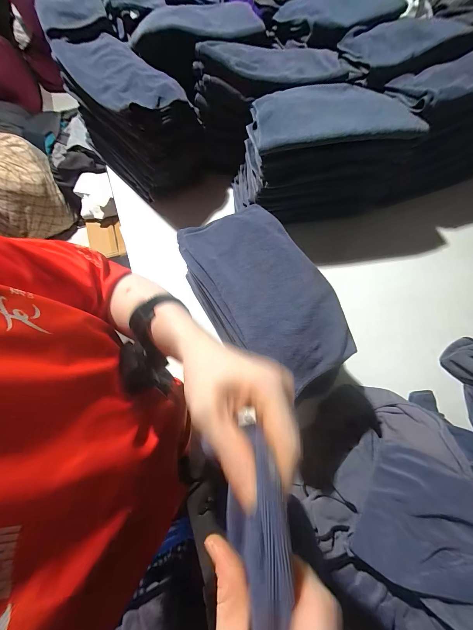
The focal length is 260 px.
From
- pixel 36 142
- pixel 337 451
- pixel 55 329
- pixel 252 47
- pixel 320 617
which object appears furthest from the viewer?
pixel 36 142

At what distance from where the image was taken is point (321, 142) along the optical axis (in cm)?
52.5

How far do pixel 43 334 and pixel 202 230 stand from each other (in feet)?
1.087

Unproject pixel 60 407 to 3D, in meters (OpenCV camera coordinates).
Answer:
(-0.140, 0.074, 0.204)

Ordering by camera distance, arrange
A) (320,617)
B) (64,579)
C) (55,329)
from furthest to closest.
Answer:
(55,329) → (64,579) → (320,617)

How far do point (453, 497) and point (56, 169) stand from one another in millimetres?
1946

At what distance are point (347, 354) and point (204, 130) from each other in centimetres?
67.5

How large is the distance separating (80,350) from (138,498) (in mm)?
154

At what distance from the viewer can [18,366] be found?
0.625 feet

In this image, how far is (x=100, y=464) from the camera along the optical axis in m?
0.215

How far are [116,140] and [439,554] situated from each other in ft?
3.484

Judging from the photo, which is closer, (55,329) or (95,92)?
(55,329)

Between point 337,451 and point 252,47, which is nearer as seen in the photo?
point 337,451

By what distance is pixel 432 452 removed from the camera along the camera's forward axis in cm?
47.9

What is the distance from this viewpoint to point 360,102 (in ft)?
1.829

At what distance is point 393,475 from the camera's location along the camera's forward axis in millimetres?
448

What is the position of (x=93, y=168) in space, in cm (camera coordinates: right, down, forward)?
(-72.4, -74.0, 129.6)

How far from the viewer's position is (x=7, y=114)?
1724mm

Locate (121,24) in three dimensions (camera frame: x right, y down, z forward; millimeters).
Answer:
(-329, -835, 735)

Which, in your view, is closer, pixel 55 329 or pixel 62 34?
pixel 55 329

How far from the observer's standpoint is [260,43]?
661 millimetres

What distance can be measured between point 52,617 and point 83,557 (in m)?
0.029

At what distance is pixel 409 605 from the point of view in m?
0.407
